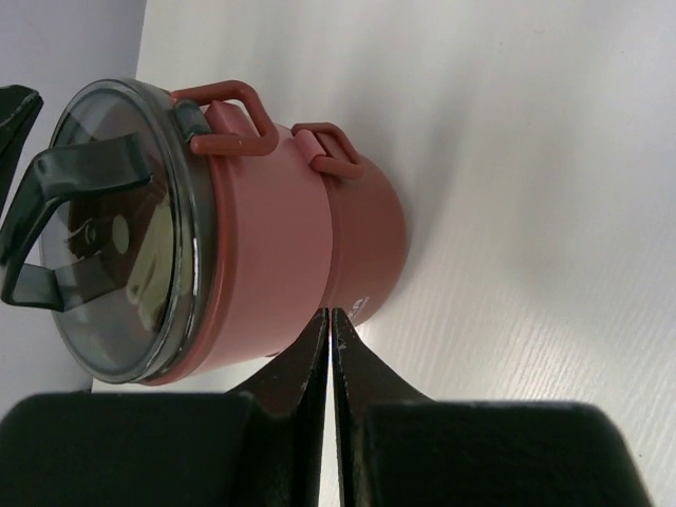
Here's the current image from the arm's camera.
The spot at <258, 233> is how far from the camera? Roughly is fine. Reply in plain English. The camera is separated from the spot at <258, 233> by 7 inches.
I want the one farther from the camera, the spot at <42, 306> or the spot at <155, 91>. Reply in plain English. Comparing the spot at <42, 306> with the spot at <155, 91>, the object at greater depth is the spot at <42, 306>.
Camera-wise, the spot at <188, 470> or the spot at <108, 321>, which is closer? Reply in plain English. In this photo, of the spot at <188, 470> and the spot at <108, 321>, the one closer to the camera is the spot at <188, 470>.
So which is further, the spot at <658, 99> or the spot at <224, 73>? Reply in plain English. Seen from the camera, of the spot at <658, 99> and the spot at <224, 73> the further one is the spot at <224, 73>.
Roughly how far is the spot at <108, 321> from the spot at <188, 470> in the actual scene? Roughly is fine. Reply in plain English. Straight-line distance, the spot at <108, 321> to the spot at <188, 470>: 8 inches.
